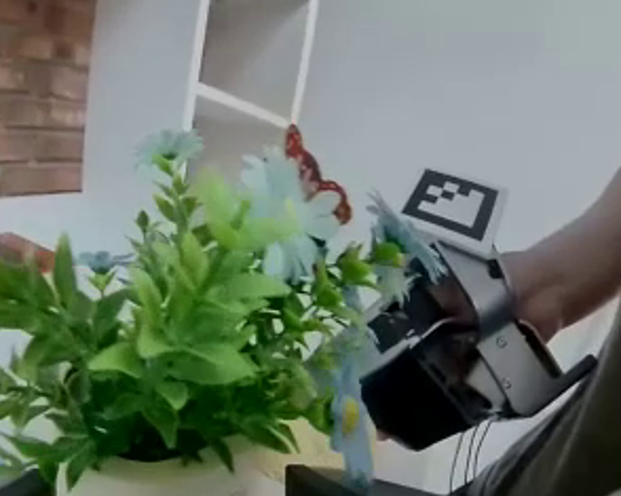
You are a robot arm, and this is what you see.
Query: Need to know the nearer one: the surface at x=461, y=368 or the surface at x=68, y=169.
a) the surface at x=68, y=169
b) the surface at x=461, y=368
Result: b
Query: the surface at x=353, y=70 further than 360 mm from cam
a) No
b) Yes
Result: b
Query: I want to know how far the surface at x=64, y=34 is from the camera.
a) 59 mm
b) 218 mm
c) 114 mm
d) 417 mm
Result: d
Query: Please tell me the depth of the surface at x=417, y=64 as seen from the camera.
a) 531 mm
b) 822 mm
Result: b
Query: I need to know: is the surface at x=320, y=494 nearer the camera than the surface at x=381, y=138 is?
a) No
b) Yes
Result: b
